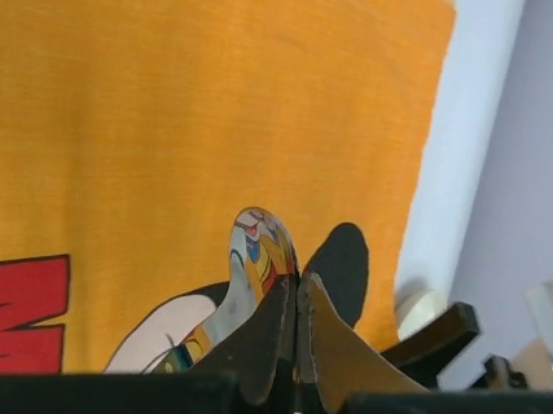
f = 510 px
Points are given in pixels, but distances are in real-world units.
Pixel (356, 364) and pixel (157, 352) are 11.3 inches apart.
The camera sees pixel (157, 352) at a depth of 13.4 inches.
Pixel (356, 364) has a depth from the camera of 3.1 inches.
Depth comparison of pixel (380, 64) and pixel (451, 285): the farther is pixel (451, 285).
The distance between the lens and pixel (298, 183) is 16.2 inches.
Seen from the camera, pixel (316, 45) lies at a depth of 15.2 inches.
From the lens, pixel (157, 190) is about 12.0 inches away.
